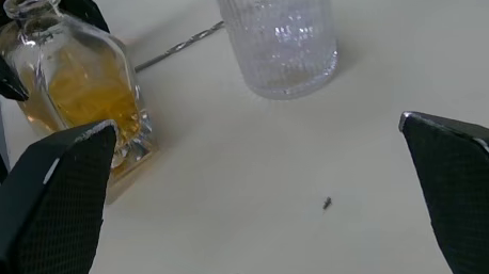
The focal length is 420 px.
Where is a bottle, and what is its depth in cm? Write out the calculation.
Pixel: (76, 73)
Edges: (20, 108), (127, 59)
Apparent size = √((127 − 20)² + (108 − 59)²) = 118 px
True size ≈ 6.5 cm
Depth = focal length × true size ÷ apparent size = 420 × 6.5 ÷ 118 = 23.1 cm
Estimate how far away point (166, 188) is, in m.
0.26
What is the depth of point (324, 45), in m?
0.27
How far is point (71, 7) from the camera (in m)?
0.28
